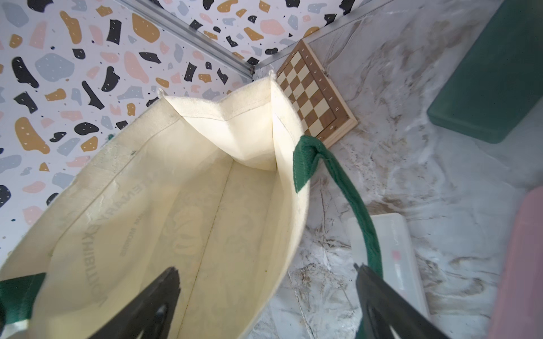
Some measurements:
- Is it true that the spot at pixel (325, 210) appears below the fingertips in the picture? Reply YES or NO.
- NO.
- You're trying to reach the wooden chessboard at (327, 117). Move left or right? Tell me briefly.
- Relative to the end effector, the wooden chessboard at (327, 117) falls on the right.
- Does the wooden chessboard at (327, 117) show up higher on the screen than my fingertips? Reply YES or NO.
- YES.
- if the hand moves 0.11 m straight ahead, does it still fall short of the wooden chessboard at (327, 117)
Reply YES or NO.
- YES
